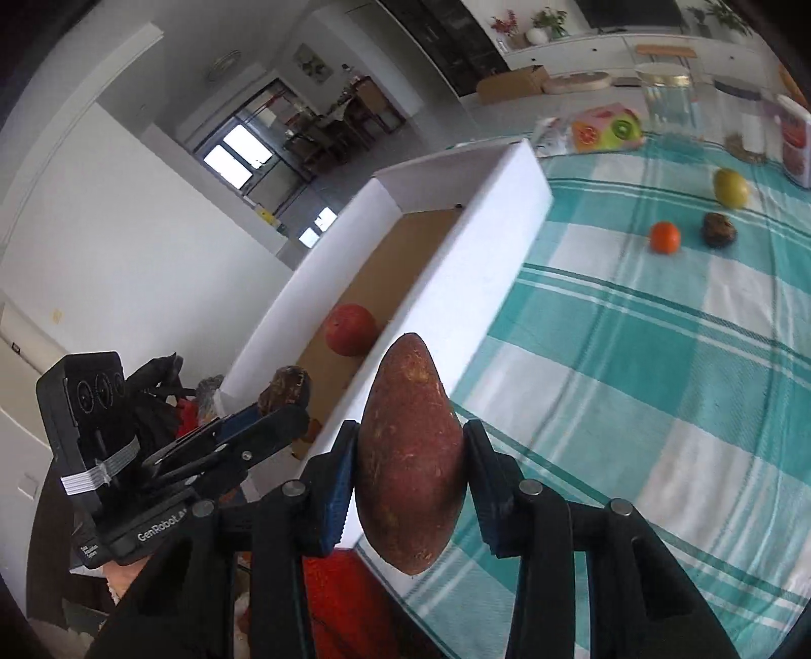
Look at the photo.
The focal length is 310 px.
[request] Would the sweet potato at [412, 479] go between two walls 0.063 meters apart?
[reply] yes
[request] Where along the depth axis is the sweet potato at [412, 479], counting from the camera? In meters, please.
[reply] 0.086
